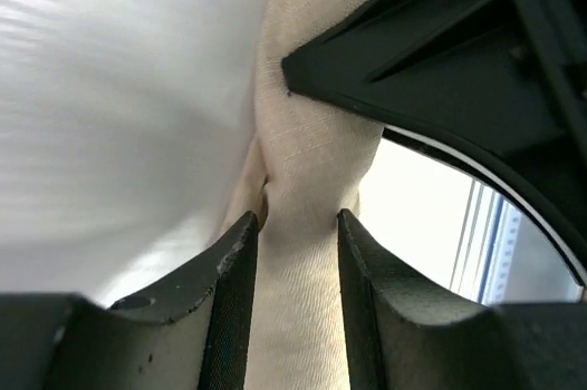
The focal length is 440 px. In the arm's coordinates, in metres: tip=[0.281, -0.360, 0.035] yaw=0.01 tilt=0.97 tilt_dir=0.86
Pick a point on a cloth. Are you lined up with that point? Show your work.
Cloth: at (309, 162)
Where the gripper would land if lowered straight down: (293, 218)
Offset right in the picture ≈ 0.004 m
Offset up in the picture ≈ 0.019 m
Picture right, in the arm's axes = (cos(yaw), sin(yaw)) = (cos(0.01), sin(0.01)) = (1.000, 0.010)
Picture up, in the arm's axes = (-sin(yaw), cos(yaw)) = (-0.010, 1.000)
Move = offset right * picture right + offset up * picture up = 0.004 * (1.000, 0.010) + 0.019 * (-0.010, 1.000) = (0.004, 0.019) m
New position = tip + move = (0.281, -0.360) + (0.004, 0.019) = (0.285, -0.341) m
Distance to move = sqrt(0.004^2 + 0.019^2) = 0.019 m
Lined up (within 0.02 m)? 0.019 < 0.02, so yes
